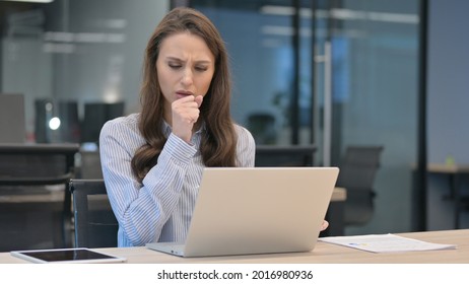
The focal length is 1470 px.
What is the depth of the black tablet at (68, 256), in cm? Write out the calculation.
Opposite edges: (13, 256), (115, 256)
Real size ≈ 21.0 cm
Size in pixels = 115 - 13 = 102 px
Depth = focal length · real size / size in pixels = 1470 · 21.0 / 102 = 302.6 cm
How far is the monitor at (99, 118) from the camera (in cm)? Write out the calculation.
Opposite edges: (84, 114), (124, 114)
Real size ≈ 26.9 cm
Size in pixels = 124 - 84 = 40 px
Depth = focal length · real size / size in pixels = 1470 · 26.9 / 40 = 988.6 cm
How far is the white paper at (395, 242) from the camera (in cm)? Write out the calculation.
Opposite edges: (335, 244), (454, 245)
Real size ≈ 30.3 cm
Size in pixels = √((454 - 335)² + (245 - 244)²) = 119 px
Depth = focal length · real size / size in pixels = 1470 · 30.3 / 119 = 374.3 cm
